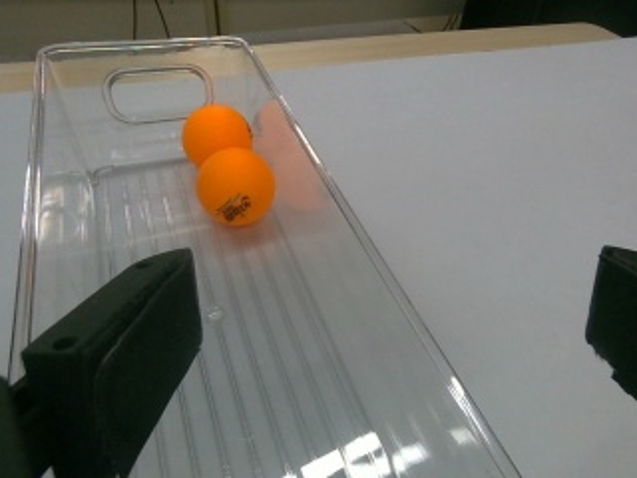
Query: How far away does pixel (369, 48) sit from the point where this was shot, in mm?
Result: 475 mm
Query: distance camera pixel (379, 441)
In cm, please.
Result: 16.9 cm
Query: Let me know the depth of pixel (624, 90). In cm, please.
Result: 40.7 cm
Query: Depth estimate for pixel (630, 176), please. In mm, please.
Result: 306 mm
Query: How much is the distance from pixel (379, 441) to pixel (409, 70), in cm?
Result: 33.5 cm
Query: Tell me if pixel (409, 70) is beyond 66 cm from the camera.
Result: no
